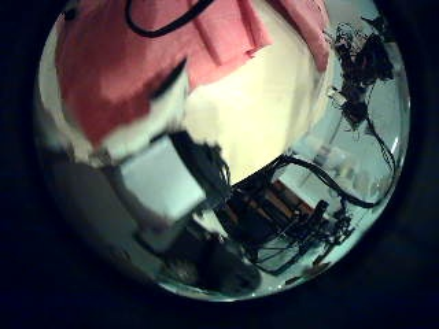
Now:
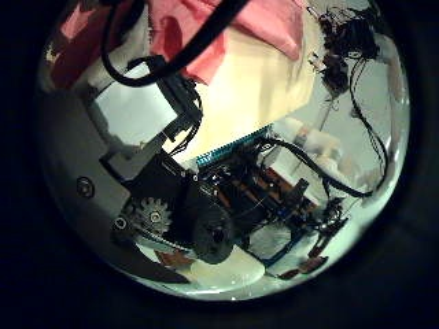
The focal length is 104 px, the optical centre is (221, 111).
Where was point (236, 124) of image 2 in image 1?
[265, 152]
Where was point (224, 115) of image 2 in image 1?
[256, 147]
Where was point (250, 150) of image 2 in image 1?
[268, 169]
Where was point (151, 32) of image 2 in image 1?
moved
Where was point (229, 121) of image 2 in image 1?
[260, 151]
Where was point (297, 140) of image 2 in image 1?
[316, 159]
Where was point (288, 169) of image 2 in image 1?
[297, 180]
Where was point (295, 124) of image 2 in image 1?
[315, 142]
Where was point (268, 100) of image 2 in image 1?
[296, 122]
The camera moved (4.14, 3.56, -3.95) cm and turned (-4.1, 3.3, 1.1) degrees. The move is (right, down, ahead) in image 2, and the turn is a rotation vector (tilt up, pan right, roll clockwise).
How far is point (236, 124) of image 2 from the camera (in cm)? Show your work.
Same point in image 1: (265, 152)
Lens distortion: too large to triangulate
Estimated depth ≈ 23.1 cm
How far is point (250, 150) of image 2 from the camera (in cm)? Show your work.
Same point in image 1: (268, 169)
Lens distortion: too large to triangulate
Estimated depth ≈ 42.6 cm
